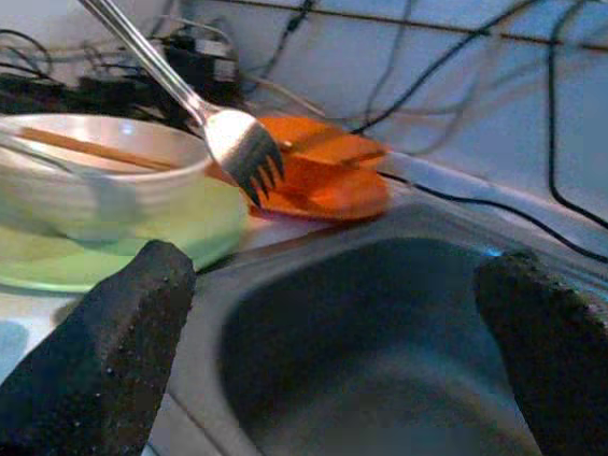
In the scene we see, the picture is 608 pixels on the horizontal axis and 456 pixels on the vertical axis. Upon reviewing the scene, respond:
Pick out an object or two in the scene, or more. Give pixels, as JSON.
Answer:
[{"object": "metal fork", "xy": [239, 142]}, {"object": "white bowl", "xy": [82, 173]}]

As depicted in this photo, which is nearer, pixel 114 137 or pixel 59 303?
pixel 59 303

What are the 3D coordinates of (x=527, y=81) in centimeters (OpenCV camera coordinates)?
(22.6, -14.9, 43.7)

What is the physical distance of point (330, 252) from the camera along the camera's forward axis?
368 mm

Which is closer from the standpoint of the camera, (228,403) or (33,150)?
(228,403)

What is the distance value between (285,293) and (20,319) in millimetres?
169

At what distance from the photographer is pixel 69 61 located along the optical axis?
732mm

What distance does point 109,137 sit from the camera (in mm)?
359

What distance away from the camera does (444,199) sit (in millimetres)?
532

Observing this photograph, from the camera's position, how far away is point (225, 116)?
0.588 ft

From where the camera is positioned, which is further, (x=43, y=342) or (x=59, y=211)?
(x=59, y=211)

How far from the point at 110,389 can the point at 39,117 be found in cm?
34.6

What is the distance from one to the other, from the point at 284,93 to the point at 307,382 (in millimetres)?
459

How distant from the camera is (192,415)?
0.626 feet

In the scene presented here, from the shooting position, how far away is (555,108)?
424 millimetres

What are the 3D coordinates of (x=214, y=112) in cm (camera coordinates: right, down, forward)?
(-3.7, -4.7, 17.8)

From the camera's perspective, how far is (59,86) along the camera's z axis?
59.7 cm

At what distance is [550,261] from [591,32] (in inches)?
8.37
